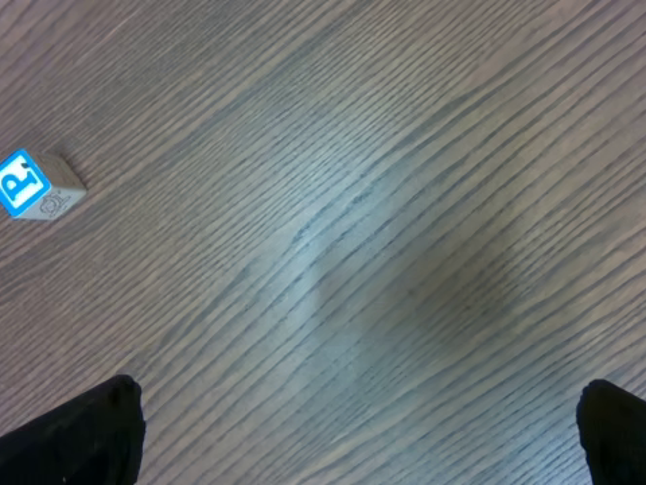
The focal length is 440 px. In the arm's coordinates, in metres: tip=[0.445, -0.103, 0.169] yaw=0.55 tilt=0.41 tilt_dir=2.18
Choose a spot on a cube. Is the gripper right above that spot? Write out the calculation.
Cube: pixel (34, 183)
Going straight down, the gripper lands at: (379, 292)
Offset right in the image ≈ -0.198 m
Offset up in the image ≈ 0.064 m
Image right, in the arm's axes = (cos(yaw), sin(yaw)) = (cos(0.55), sin(0.55)) = (0.853, 0.523)
Image up, in the arm's axes = (-sin(yaw), cos(yaw)) = (-0.523, 0.853)
Move = offset right × image right + offset up × image up = -0.198 × (0.853, 0.523) + 0.064 × (-0.523, 0.853) = (-0.202, -0.049) m
Target = tip + move = (0.445, -0.103) + (-0.202, -0.049) = (0.243, -0.152) m
Distance to move = √((-0.202)² + (-0.049)²) = 0.208 m
Lined up (within 0.02 m)? 0.208 ≥ 0.02, so no
